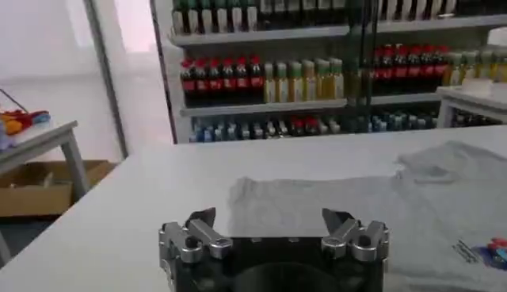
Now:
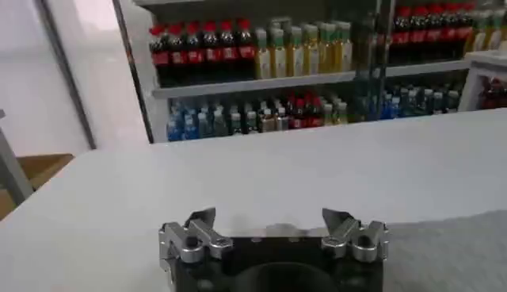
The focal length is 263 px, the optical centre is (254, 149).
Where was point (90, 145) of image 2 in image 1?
[124, 152]
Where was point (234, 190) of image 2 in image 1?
[227, 167]
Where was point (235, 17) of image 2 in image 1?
[249, 54]
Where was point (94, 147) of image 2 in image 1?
[127, 154]
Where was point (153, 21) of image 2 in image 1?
[184, 56]
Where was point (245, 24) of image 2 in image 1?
[256, 60]
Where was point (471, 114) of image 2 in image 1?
[394, 133]
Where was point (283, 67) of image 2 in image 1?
[285, 94]
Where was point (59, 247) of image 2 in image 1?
[138, 186]
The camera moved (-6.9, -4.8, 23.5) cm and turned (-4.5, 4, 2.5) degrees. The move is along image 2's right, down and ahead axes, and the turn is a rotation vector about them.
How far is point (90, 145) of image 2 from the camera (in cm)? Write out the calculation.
Same point in image 1: (124, 152)
Lens distortion: small
With the camera's turn undone = (124, 152) rotated by (4.5, -4, -2.5) degrees = (100, 137)
Disparity in x = 100 - 90 = 10 px
Pixels from centre = 100 - 254 = -154 px
Depth = (focal length · move right - pixels from centre · move ahead) / disparity = (263 · (-6.9) - (-154) · 23.5) / 10 = (-1814.7 - (-3619)) / 10 = 1804.3 / 10 = 180.4 cm
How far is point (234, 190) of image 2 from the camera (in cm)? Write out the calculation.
Same point in image 1: (227, 167)
Lens distortion: small
With the camera's turn undone = (227, 167) rotated by (4.5, -4, -2.5) degrees = (209, 148)
Disparity in y = 148 - 190 = -42 px
Pixels from centre = 148 - 149 = -1 px
Depth = (focal length · move down - pixels from centre · move ahead) / disparity = (263 · (-4.8) - (-1) · 23.5) / (-42) = (-1262.4 - (-23.5)) / (-42) = -1238.9 / (-42) = 29.5 cm
